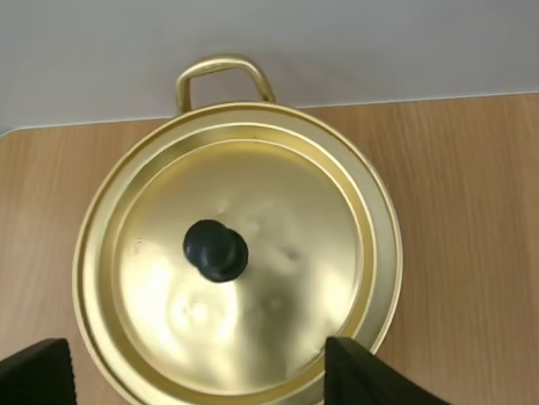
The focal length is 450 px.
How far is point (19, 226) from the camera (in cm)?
36.2
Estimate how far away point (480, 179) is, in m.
0.280
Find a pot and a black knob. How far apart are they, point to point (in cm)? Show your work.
Pot: at (240, 239), depth ≈ 21.7 cm
Black knob: at (213, 247), depth ≈ 20.2 cm
Offset in the image plane ≈ 1.2 cm
Depth offset = 21.7 - 20.2 = 1.5 cm
Straight-line distance = √(offset in the image plane² + depth offset²) = √(1.2² + 1.5²) = 1.9 cm
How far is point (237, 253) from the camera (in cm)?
21.1
